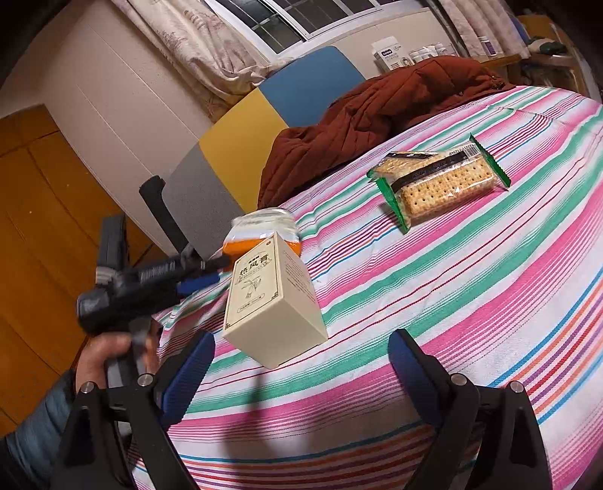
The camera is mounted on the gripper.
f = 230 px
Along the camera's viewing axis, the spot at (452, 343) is 4 inches out.
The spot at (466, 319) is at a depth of 4 inches.
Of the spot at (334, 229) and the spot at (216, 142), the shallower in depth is the spot at (334, 229).
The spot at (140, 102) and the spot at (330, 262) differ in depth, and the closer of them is the spot at (330, 262).
